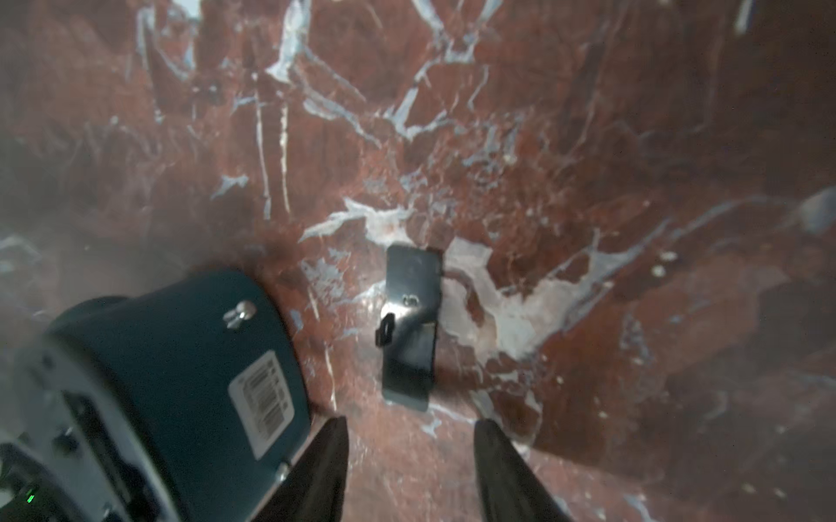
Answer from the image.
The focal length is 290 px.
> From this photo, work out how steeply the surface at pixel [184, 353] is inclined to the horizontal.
90 degrees
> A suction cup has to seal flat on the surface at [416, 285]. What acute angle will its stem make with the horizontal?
90 degrees
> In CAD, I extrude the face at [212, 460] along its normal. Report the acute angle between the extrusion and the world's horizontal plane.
2 degrees
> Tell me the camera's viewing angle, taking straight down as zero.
26 degrees
